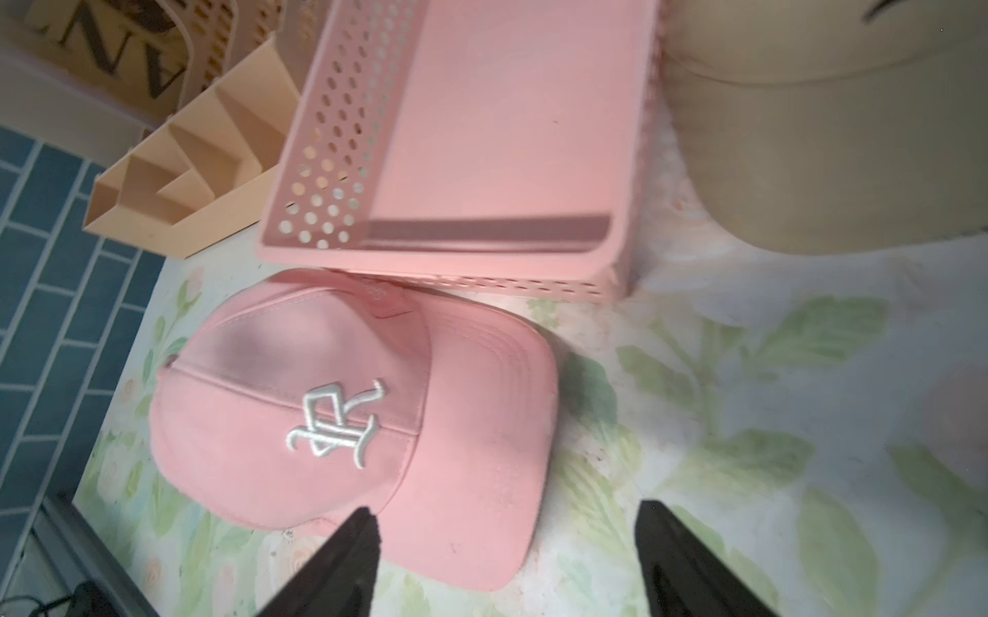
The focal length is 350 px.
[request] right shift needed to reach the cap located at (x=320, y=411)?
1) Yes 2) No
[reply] 2
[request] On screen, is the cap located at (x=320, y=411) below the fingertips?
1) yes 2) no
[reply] 2
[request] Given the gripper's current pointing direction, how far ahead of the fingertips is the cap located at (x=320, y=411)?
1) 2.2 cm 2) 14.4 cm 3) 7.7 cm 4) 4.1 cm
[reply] 3
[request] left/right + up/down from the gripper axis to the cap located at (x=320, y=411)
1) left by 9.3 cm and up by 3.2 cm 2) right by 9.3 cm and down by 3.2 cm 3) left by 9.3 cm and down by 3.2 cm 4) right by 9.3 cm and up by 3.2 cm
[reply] 3
